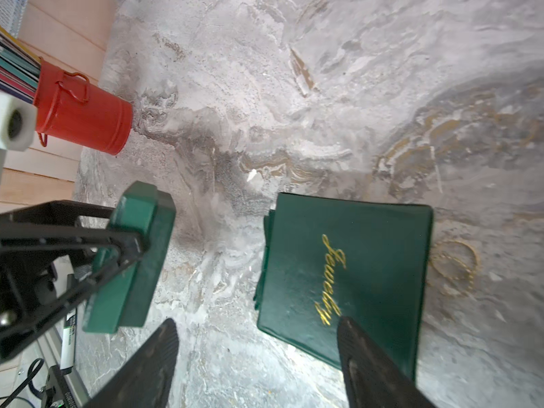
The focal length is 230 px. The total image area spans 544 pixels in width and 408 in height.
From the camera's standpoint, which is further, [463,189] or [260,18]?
[260,18]

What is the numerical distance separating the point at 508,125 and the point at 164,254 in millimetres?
210

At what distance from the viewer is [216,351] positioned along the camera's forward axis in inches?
8.16

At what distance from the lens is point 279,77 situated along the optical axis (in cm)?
21.2

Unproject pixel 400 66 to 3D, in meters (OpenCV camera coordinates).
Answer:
(0.087, -0.088, 0.159)

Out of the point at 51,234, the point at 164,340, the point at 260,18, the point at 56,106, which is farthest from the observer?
the point at 56,106

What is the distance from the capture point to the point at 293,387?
167 mm

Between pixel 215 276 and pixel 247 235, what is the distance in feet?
0.17

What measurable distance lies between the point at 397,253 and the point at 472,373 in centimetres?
7.0

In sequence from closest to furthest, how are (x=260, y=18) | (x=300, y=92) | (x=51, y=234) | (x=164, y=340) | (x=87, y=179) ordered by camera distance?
(x=164, y=340) < (x=51, y=234) < (x=300, y=92) < (x=260, y=18) < (x=87, y=179)

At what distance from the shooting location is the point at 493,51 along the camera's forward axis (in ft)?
0.44

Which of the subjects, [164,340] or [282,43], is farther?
[282,43]

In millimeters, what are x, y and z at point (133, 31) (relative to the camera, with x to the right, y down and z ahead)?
(-261, -303, 410)

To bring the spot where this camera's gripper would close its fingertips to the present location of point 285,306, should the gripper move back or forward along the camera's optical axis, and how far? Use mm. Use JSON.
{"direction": "forward", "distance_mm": 44}

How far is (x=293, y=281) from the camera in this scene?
140 mm

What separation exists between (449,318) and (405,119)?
11.2cm

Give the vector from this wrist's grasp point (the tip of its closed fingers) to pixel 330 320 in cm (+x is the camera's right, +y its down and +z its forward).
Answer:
(3.6, 0.9, 3.0)

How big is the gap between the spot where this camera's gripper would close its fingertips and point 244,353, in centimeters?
11.9

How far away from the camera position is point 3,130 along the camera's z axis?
125mm

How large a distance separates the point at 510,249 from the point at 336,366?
10.3 cm

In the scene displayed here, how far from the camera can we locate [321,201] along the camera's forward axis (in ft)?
0.46

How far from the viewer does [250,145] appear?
220 millimetres

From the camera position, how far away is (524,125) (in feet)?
0.41

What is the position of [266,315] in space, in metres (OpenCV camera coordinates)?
(-0.004, 0.066, 0.145)

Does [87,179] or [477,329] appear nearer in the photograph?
[477,329]

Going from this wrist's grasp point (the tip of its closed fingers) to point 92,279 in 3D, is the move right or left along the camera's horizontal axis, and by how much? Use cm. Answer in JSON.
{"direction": "left", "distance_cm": 9.7}
